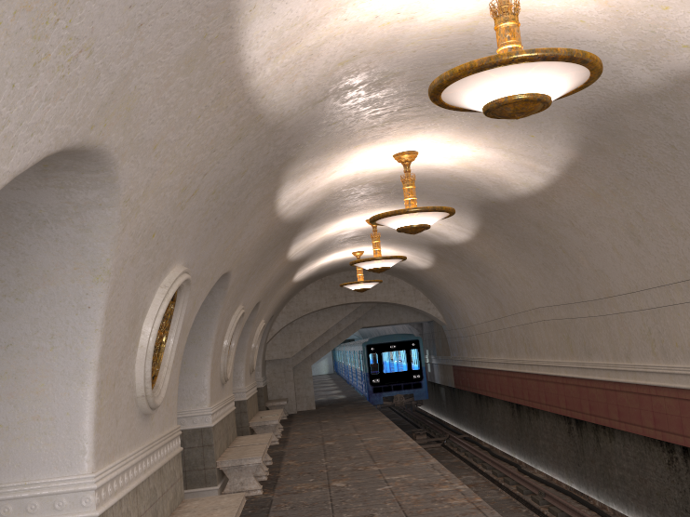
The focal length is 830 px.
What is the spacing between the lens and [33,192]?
14.1 feet

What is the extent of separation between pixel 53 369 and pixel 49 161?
1645 mm

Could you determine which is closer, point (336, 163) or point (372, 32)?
point (372, 32)

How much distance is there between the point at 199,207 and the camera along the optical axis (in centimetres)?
637

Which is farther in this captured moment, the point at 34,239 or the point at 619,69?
the point at 619,69

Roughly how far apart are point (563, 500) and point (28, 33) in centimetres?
1144

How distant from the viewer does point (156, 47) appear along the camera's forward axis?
3651 mm

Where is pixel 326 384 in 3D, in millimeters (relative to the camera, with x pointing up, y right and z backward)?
(-6594, -963, -43177)

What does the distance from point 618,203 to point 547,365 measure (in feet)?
20.8

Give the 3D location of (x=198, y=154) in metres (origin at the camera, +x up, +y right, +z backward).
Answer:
(0.67, -0.94, -5.38)

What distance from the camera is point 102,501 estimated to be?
5233 mm

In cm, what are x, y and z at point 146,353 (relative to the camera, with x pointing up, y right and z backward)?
(-72, -149, -625)

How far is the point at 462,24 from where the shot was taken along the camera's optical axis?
19.1 ft

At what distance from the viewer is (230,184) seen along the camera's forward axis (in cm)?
676

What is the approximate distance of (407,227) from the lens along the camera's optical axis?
9.40 meters

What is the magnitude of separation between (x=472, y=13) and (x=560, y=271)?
7231 mm

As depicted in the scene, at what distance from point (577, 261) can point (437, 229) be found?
400cm

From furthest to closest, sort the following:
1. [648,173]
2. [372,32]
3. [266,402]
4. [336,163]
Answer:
[266,402]
[336,163]
[648,173]
[372,32]

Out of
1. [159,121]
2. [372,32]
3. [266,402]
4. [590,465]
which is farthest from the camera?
[266,402]

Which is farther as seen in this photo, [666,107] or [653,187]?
[653,187]

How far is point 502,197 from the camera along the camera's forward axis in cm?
1118

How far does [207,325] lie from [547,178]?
15.6 feet

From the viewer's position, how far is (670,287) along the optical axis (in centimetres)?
904
